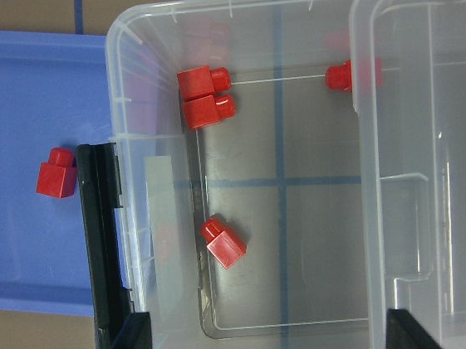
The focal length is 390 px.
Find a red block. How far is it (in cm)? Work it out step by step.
Pixel: (57, 175)
Opposite edges: (53, 197), (62, 148)
Span in pixels = √((62 − 53)² + (197 − 148)²) = 50 px
True span ≈ 5.8 cm
Depth = focal length × true span / span in pixels = 390 × 5.8 / 50 = 45.2 cm
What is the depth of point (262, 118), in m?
0.463
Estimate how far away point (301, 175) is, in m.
0.468
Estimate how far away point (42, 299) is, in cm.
47.4
